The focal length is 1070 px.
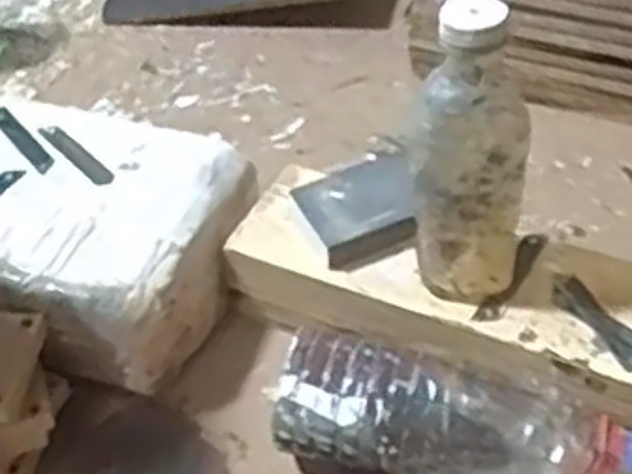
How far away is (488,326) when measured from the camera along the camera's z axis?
2.393ft

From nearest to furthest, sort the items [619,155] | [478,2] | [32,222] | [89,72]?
1. [478,2]
2. [32,222]
3. [619,155]
4. [89,72]

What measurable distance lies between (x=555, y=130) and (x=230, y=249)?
1.151 feet

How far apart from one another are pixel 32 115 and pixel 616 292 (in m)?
0.479

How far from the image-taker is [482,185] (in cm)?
67.1

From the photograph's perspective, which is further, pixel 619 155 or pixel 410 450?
pixel 619 155

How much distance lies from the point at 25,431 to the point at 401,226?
0.993 ft

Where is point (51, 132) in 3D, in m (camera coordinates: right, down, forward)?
(-0.212, -0.084, 0.857)

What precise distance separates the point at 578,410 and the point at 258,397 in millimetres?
228

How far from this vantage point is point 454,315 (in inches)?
29.18

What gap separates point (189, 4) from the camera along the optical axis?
1120 mm

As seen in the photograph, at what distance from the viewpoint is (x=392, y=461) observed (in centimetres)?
68.3

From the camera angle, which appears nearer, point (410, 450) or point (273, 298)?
point (410, 450)

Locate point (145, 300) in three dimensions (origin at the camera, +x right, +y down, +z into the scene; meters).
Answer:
(-0.117, 0.043, 0.733)

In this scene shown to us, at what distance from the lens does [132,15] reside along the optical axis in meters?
1.128

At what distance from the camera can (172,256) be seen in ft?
2.509

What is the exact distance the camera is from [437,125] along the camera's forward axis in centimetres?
65.6

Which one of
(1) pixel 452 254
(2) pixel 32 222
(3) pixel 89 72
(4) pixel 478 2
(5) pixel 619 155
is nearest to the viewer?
(4) pixel 478 2

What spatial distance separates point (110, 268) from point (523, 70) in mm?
426

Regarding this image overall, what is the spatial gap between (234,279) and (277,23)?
15.85 inches

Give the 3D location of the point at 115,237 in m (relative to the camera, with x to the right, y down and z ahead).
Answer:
(-0.144, 0.001, 0.765)

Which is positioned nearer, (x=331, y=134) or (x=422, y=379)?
(x=422, y=379)

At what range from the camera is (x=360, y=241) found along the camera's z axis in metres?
0.774
